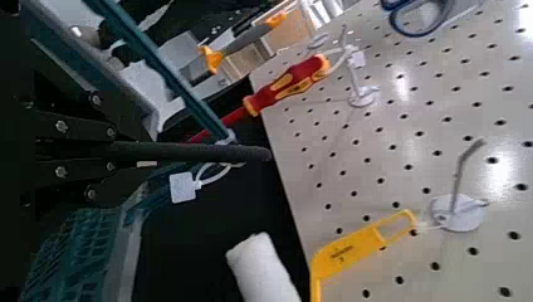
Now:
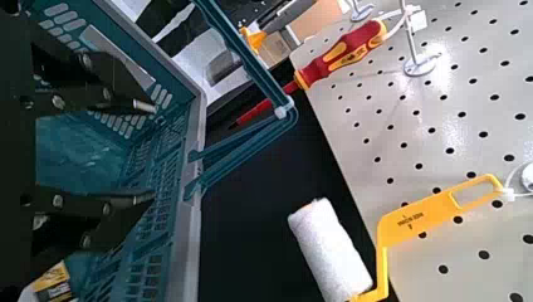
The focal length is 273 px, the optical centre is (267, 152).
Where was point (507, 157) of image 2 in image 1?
[425, 190]
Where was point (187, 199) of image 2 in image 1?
[128, 224]
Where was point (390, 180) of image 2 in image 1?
[328, 206]
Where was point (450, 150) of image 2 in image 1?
[381, 180]
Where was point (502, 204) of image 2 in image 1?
[418, 233]
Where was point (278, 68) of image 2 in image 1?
[235, 88]
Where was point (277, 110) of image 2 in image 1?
[217, 143]
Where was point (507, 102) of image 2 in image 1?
[428, 139]
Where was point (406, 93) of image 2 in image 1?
[349, 123]
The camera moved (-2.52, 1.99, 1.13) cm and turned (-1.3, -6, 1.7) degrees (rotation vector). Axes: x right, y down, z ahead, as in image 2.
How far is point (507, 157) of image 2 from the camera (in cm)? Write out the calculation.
Same point in image 1: (425, 190)
Lens distortion: small
With the camera's turn undone = (425, 190) rotated by (1.3, 6, -1.7) degrees = (466, 181)
Disparity in x = 466 − 507 = -41 px
Pixels from centre = 466 − 267 = 199 px
Depth = (focal length × move right − pixels from centre × move ahead) / disparity = (273 × (-2.52) − 199 × 1.13) / (-41) = (-687.96 − 224.87) / (-41) = -912.83 / (-41) = 22.3 cm
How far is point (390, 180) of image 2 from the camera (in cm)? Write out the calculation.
Same point in image 1: (328, 206)
Lens distortion: small
With the camera's turn undone = (328, 206) rotated by (1.3, 6, -1.7) degrees = (360, 199)
Disparity in x = 360 − 390 = -30 px
Pixels from centre = 360 − 267 = 93 px
Depth = (focal length × move right − pixels from centre × move ahead) / disparity = (273 × (-2.52) − 93 × 1.13) / (-30) = (-687.96 − 105.09) / (-30) = -793.05 / (-30) = 26.4 cm
